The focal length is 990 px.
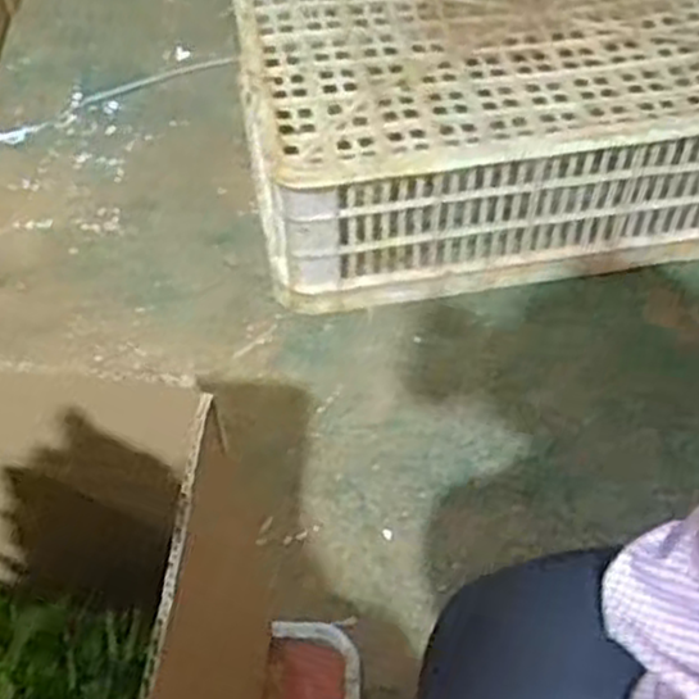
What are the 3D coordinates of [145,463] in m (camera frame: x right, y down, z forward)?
(-0.101, 0.057, 0.495)

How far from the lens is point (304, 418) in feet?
2.902

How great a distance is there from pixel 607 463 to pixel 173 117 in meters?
0.587

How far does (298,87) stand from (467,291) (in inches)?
9.69

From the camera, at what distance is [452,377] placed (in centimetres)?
91.1

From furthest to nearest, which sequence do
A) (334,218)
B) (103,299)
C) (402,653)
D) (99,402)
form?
(103,299) > (334,218) > (402,653) > (99,402)

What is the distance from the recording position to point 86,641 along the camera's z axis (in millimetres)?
583

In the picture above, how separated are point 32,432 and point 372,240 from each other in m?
0.472

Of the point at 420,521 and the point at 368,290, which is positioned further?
the point at 368,290

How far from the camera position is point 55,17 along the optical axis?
45.49 inches

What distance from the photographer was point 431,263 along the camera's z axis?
960 millimetres

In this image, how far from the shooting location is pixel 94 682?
549mm

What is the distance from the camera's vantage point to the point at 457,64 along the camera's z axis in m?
0.906

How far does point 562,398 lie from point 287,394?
0.811 feet

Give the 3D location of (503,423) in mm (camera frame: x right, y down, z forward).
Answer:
(137, 66, 879)

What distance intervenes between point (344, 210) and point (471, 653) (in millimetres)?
542

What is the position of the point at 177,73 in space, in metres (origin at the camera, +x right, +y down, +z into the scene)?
(-0.189, -0.303, 1.101)

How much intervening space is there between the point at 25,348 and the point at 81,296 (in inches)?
2.82

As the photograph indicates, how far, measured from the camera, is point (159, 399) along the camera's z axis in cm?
44.1

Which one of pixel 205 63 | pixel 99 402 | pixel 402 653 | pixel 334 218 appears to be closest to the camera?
pixel 99 402

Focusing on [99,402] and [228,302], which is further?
[228,302]

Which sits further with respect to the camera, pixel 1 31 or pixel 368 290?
pixel 1 31

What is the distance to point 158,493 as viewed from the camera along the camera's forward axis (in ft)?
1.716
